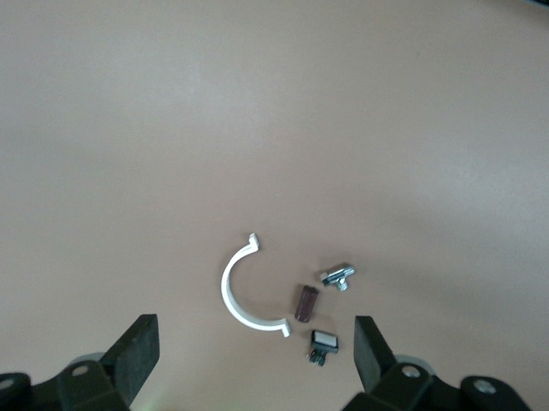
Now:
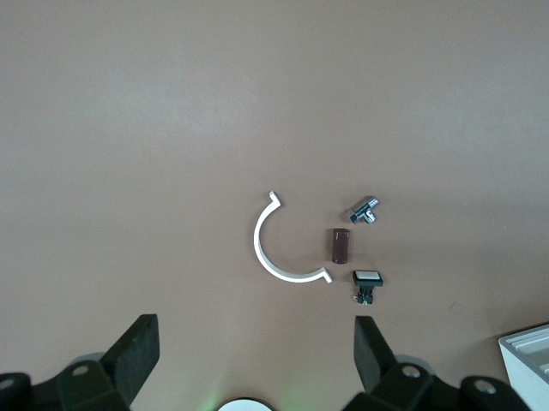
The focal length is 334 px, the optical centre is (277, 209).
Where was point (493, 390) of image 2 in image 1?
on the gripper
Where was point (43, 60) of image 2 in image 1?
[57, 43]
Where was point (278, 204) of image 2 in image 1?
[256, 248]
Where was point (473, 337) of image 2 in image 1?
out of view
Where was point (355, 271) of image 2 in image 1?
[315, 331]
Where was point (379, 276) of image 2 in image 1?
[336, 343]
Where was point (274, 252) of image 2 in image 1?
[240, 292]
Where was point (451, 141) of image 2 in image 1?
[441, 232]
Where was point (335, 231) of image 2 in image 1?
[305, 289]
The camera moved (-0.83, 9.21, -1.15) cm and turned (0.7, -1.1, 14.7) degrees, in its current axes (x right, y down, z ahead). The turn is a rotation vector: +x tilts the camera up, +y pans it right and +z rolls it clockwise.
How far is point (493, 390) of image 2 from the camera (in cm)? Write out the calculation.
In image 1: it moves with the camera, so can't triangulate
Estimated depth ~ 9.2 cm
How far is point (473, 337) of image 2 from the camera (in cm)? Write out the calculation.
In image 1: out of view, so can't triangulate
Estimated depth ~ 64.7 cm
